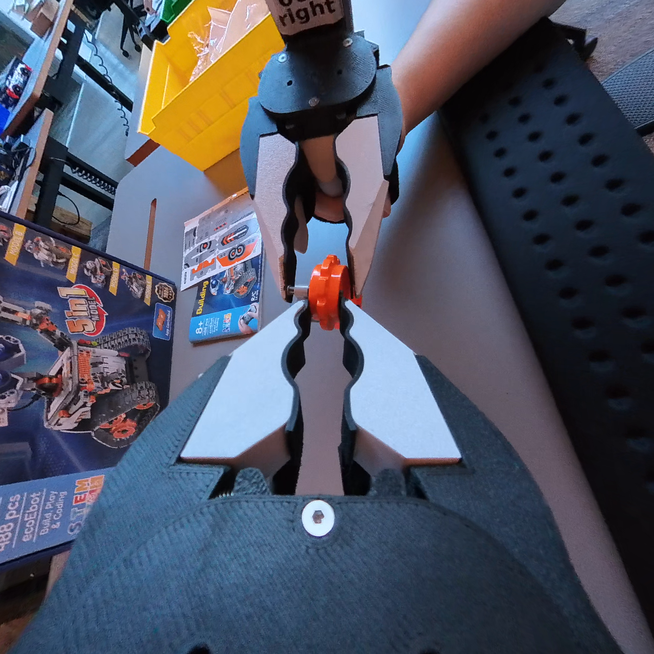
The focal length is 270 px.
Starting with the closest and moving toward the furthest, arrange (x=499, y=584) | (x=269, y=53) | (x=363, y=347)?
(x=499, y=584), (x=363, y=347), (x=269, y=53)

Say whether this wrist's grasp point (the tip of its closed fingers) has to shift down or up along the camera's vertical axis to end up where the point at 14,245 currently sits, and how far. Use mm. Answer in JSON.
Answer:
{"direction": "up", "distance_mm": 68}

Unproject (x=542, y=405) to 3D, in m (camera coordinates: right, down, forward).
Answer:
(0.147, 0.053, 0.188)

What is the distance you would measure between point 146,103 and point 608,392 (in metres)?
0.643

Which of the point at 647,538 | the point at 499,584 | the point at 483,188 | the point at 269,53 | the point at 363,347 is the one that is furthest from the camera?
the point at 269,53

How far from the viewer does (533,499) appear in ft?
0.184

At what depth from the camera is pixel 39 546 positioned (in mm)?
242

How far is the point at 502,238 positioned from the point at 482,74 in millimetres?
167

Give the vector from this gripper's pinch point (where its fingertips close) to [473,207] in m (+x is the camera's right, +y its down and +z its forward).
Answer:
(0.130, -0.092, 0.090)

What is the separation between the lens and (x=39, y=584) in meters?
1.053

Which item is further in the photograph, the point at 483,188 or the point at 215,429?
the point at 483,188

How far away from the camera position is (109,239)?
616 mm

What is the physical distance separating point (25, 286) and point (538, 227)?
1.517 feet

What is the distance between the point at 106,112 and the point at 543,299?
514.3 centimetres

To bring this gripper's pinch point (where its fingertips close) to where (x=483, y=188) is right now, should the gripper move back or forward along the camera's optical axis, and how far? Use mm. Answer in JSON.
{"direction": "forward", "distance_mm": 72}

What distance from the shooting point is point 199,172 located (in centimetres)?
49.4

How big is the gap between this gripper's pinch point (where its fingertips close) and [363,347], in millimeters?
60

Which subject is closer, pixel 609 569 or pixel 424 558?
pixel 424 558

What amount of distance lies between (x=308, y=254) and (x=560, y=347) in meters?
0.246

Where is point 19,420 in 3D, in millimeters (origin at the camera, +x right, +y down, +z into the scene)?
(-279, 85, 249)

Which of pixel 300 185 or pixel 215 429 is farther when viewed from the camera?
pixel 300 185

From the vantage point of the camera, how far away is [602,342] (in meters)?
0.166

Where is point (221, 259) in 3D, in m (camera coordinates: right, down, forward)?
(-0.152, -0.098, 0.396)

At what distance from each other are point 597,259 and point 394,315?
0.459 feet

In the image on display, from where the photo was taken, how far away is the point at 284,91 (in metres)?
0.166

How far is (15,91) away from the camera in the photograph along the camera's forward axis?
1674mm

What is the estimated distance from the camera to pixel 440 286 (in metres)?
0.240
